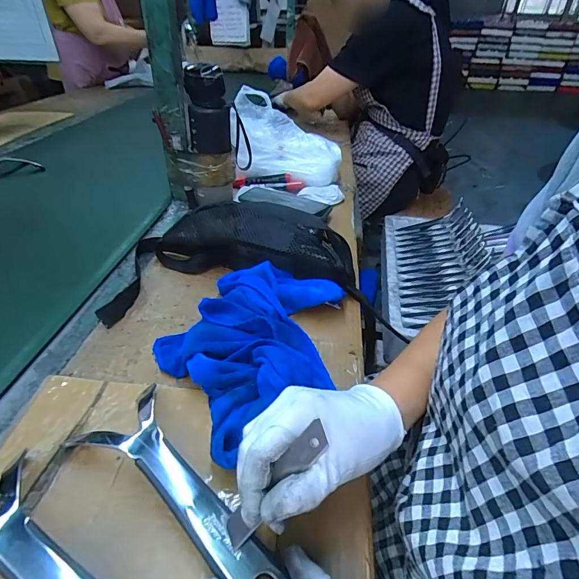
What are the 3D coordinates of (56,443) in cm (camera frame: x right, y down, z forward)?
(-20.5, 13.5, 32.9)

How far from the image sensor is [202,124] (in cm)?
63.1

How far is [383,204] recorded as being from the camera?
117.6cm

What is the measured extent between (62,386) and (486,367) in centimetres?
37.8

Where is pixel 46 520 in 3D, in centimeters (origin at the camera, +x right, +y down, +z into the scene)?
(-18.0, 17.0, 27.6)

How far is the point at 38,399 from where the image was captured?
0.359m

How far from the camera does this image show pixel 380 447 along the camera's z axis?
0.855ft

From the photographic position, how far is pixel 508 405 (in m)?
0.189

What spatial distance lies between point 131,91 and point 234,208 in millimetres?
1621

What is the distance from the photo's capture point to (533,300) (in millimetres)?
200

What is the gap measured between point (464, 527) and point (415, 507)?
37mm

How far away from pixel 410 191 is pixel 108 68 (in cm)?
155.9

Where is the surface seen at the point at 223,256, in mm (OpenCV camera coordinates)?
(-97, -49, 546)

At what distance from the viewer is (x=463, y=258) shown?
36.26 inches

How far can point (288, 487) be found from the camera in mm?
234

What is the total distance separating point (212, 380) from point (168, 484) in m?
0.098

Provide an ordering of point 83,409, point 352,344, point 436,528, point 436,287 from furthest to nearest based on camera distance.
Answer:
point 436,287 > point 352,344 > point 83,409 > point 436,528

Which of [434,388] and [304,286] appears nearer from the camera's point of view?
[434,388]

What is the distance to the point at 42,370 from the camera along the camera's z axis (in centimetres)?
38.9

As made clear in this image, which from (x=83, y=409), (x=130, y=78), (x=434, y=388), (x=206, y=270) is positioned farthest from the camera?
(x=130, y=78)

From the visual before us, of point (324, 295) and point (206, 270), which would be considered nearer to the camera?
point (324, 295)

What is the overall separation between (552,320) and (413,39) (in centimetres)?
108.4

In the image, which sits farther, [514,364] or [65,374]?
[65,374]
